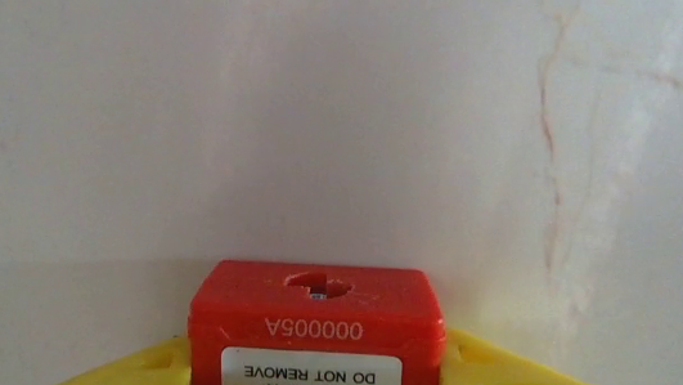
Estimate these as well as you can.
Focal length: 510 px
Q1. fingers to the keyhole at (324, 285) how far
Reply in plain English.
A1. Approximately 1.7 cm.

Q2. How far must the fingertips go to be at the red padlock at (313, 362)? Reply in plain English.
A2. Around 2.1 cm to the red padlock at (313, 362).

